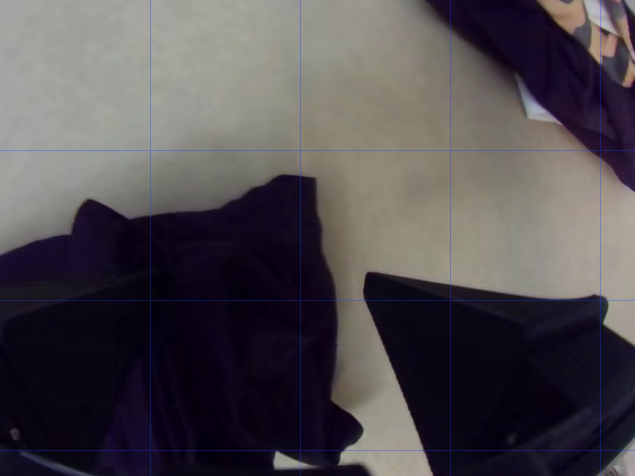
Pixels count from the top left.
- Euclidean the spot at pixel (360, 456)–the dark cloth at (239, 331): 14.6 centimetres
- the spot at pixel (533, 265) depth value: 19.6 centimetres
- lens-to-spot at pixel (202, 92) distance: 14.7 centimetres
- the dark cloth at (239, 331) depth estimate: 13.1 centimetres
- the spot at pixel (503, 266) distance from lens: 19.0 centimetres
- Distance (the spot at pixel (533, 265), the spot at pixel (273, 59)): 21.7 centimetres
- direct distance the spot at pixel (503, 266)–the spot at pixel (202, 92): 20.9 centimetres
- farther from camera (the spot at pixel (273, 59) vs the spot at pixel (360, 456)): the spot at pixel (360, 456)
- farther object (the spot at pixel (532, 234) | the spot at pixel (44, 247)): the spot at pixel (532, 234)
